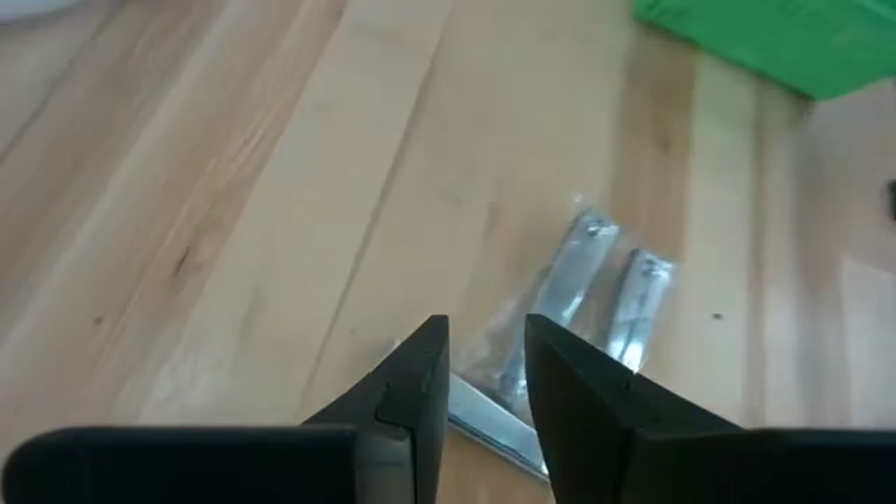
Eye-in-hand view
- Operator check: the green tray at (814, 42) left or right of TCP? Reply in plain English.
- In the photo, the green tray at (814, 42) is found to the right of the gripper.
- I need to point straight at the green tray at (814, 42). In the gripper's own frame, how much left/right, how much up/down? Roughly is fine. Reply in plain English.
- To center the green tray at (814, 42) on the tool axis, the gripper moves 17 centimeters right and 8 centimeters up.
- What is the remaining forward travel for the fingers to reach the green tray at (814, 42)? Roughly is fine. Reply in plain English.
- Moving straight along its axis, the tool tip reaches the level of the green tray at (814, 42) after 15 centimeters.
